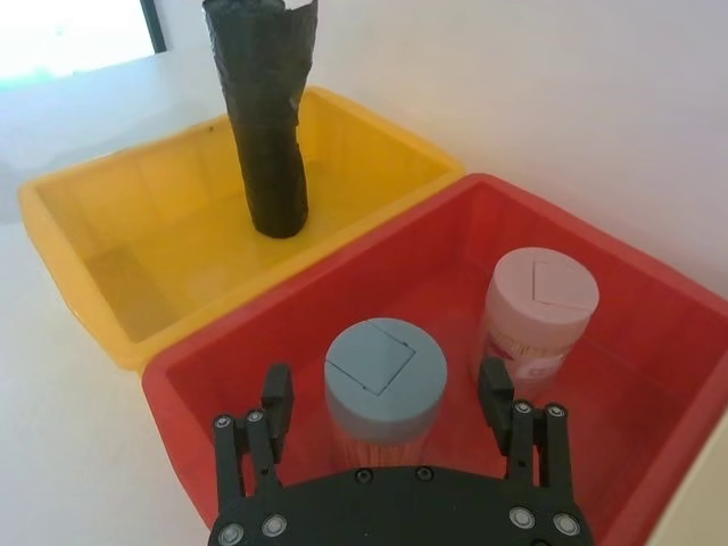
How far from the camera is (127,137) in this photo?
0.481 meters

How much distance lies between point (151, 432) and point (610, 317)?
285 mm

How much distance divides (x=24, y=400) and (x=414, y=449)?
9.55 inches

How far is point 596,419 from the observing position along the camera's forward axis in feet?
0.863

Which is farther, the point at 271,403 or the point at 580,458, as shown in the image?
the point at 580,458

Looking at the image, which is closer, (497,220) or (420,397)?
(420,397)

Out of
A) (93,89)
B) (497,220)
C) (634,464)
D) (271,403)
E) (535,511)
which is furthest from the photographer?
(93,89)

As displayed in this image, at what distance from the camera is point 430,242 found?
0.997 ft

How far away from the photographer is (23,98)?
534 mm

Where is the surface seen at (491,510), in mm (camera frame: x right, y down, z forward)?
(29, 55, 103)

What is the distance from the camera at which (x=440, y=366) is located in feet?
0.598

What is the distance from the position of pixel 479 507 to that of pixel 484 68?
335 mm

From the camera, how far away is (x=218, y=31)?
24.5 cm

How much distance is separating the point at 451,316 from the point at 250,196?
17.2 cm

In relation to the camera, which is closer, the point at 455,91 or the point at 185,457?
the point at 185,457

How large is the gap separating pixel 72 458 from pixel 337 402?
0.179 meters

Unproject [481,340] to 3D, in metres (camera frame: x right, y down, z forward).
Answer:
(0.064, 0.038, 0.250)

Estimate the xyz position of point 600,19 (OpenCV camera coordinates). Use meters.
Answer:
(0.146, -0.158, 0.276)

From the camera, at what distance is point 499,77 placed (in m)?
0.345

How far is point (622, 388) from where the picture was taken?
10.79 inches

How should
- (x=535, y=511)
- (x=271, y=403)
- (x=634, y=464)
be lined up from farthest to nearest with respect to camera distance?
1. (x=634, y=464)
2. (x=271, y=403)
3. (x=535, y=511)

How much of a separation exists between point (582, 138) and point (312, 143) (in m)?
0.233

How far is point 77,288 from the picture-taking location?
23.9cm
